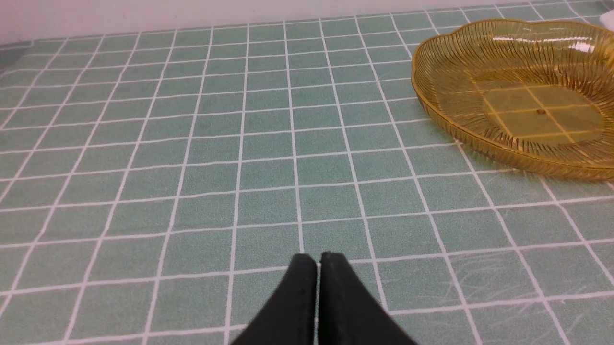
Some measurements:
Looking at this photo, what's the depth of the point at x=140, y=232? Approximately 12.8 in.
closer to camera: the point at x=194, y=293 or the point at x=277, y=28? The point at x=194, y=293.
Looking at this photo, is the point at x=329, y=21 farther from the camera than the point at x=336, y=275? Yes.
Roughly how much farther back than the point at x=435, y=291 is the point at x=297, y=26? Approximately 12.1 in.
